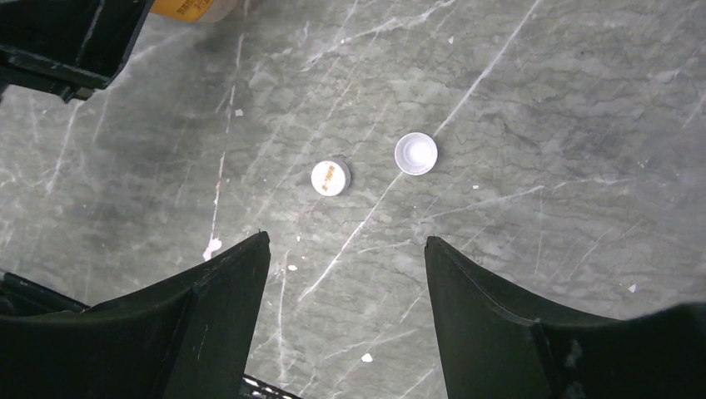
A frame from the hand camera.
the white cap @ [330, 174] width, estimated (inches):
1.2
